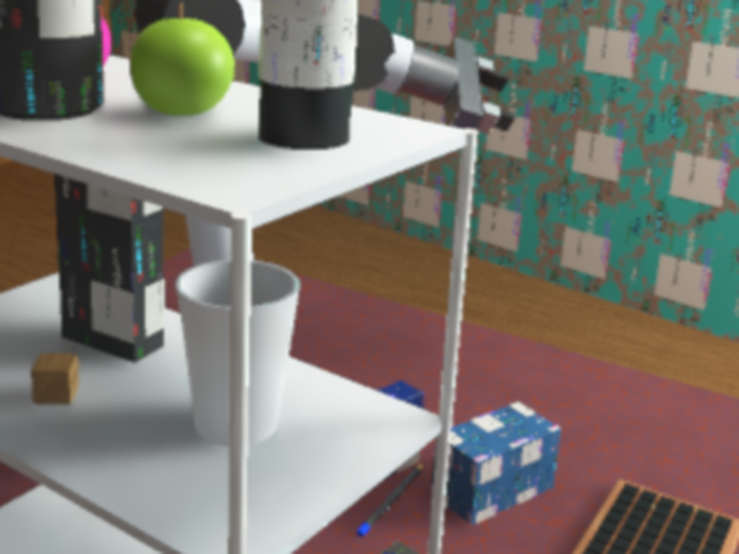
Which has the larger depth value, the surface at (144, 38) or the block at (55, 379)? The block at (55, 379).
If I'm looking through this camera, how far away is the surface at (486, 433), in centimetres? 106.3cm.
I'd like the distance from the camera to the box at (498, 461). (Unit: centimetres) 103.3cm.
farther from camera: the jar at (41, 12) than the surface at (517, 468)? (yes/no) No.
